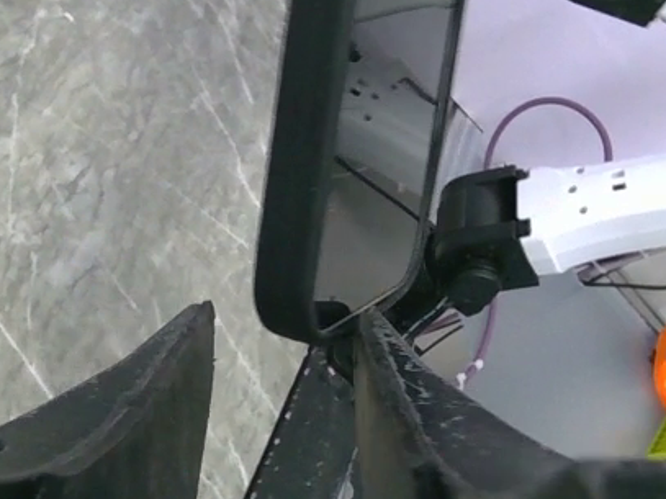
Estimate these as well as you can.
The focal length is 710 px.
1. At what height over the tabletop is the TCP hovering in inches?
10.9 in
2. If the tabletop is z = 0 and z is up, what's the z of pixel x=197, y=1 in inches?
0.0 in
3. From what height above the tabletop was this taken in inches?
15.3 in
